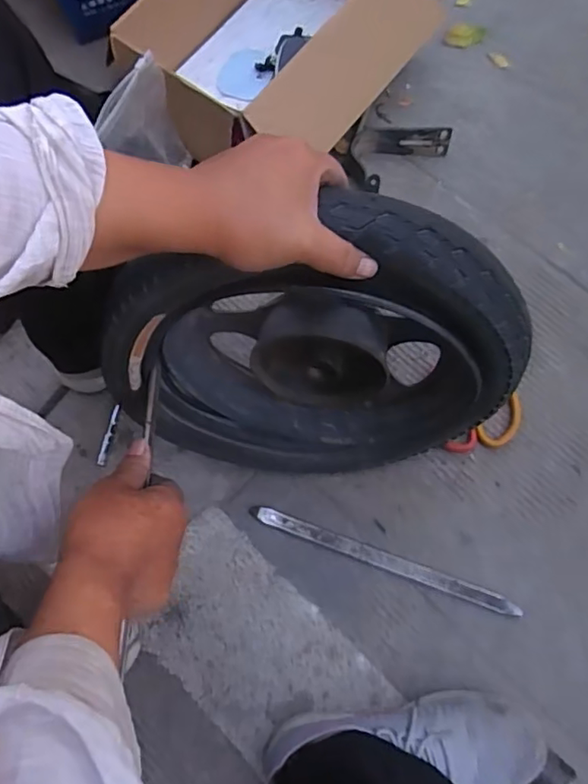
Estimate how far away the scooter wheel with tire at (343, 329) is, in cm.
49.6
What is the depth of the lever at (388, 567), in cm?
62.0
